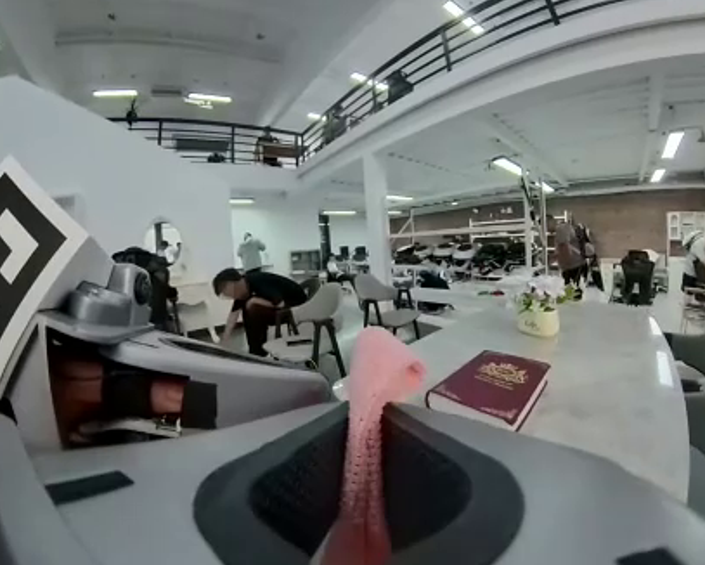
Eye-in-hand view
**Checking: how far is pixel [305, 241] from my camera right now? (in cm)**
581

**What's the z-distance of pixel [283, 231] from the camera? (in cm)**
547

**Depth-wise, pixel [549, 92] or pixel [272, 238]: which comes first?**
pixel [549, 92]

